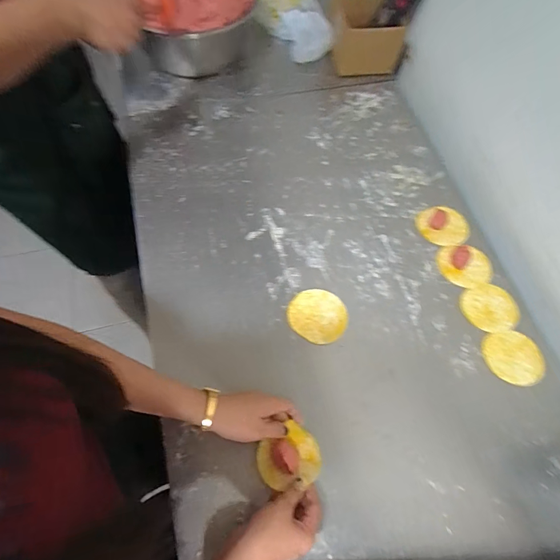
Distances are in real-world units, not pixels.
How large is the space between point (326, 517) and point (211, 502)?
14.7 cm

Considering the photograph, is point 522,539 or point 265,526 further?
point 522,539

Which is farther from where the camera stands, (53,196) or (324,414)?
(53,196)

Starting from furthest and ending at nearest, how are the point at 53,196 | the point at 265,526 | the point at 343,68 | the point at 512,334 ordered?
the point at 343,68, the point at 53,196, the point at 512,334, the point at 265,526

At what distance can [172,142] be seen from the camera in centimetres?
67.4

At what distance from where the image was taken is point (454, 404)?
1.686ft

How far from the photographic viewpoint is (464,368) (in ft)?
1.756

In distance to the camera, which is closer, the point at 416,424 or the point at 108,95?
the point at 416,424

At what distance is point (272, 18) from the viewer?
0.796 meters

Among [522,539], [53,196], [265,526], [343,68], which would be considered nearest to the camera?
[265,526]

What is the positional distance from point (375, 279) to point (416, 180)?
23.0cm

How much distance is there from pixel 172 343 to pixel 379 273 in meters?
0.350

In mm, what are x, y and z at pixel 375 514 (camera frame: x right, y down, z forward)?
(122, 299, 452)

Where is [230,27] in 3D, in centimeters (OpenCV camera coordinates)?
(-9.1, -46.1, 64.6)

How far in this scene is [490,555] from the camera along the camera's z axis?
1.439 feet

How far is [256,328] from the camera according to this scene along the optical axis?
1.797 ft

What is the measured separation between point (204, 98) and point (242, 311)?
0.460 metres

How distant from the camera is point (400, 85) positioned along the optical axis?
77.0cm

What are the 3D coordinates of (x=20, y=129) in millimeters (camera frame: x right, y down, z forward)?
(-424, -246, 577)

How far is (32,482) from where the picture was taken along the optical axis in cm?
18.7

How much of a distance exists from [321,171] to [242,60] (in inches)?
11.96

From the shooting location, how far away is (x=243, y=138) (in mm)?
689

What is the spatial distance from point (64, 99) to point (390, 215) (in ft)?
1.967
